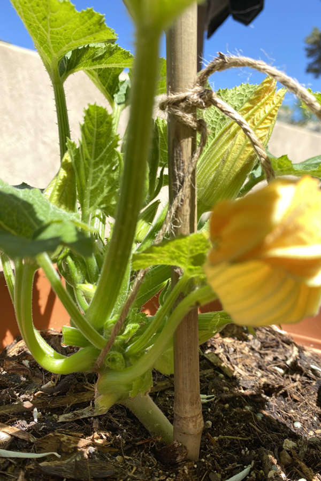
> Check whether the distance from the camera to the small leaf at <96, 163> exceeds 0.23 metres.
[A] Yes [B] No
A
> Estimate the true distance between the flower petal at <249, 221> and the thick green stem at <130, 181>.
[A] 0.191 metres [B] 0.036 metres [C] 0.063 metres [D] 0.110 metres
C
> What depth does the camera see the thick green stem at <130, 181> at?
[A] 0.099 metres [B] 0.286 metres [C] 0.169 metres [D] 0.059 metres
B
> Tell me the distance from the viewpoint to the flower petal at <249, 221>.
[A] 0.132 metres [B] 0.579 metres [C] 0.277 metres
C
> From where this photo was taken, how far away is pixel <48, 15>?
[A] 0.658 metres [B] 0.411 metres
B
